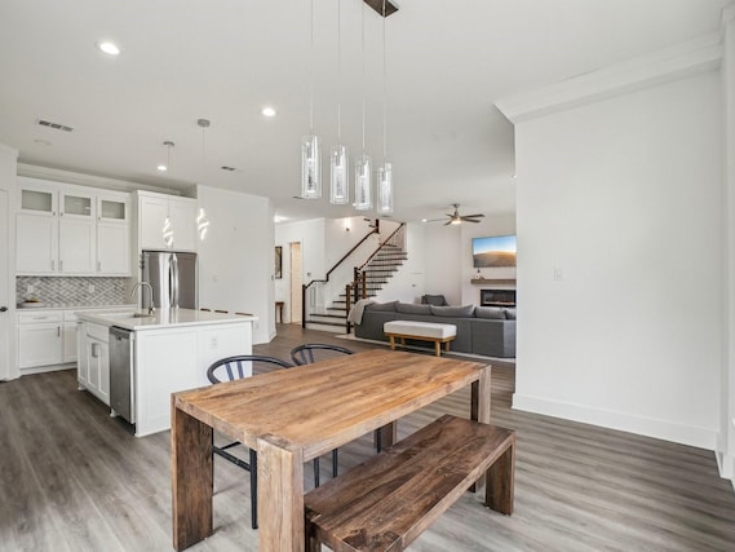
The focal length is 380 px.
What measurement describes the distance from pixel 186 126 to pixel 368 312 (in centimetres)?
454

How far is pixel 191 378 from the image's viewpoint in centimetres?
324

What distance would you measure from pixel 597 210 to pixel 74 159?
602 centimetres

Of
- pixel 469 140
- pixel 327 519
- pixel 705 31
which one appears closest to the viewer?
pixel 327 519

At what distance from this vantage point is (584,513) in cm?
201

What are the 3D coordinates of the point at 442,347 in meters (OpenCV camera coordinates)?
(1.22, 1.16, 6.30)

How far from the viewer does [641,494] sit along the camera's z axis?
2201 millimetres

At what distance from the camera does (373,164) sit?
5.41 meters

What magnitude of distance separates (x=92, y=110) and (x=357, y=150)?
9.11ft

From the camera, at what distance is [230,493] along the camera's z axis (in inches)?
85.5

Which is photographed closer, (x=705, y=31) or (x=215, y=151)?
(x=705, y=31)

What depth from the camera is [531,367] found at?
353 centimetres

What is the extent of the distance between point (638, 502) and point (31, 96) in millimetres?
5268

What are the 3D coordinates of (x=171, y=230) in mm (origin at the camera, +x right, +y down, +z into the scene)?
(-3013, -693, 5718)

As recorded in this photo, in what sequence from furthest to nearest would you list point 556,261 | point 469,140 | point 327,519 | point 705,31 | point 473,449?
point 469,140, point 556,261, point 705,31, point 473,449, point 327,519

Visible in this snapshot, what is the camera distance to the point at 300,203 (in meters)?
7.89

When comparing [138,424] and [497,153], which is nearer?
[138,424]

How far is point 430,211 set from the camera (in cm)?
920

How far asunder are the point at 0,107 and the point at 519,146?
4.79m

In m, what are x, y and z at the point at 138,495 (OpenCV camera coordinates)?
(-1.30, 1.24, 2.11)

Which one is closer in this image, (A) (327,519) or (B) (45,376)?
(A) (327,519)

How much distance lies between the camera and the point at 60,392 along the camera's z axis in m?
3.97

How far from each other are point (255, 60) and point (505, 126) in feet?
8.55
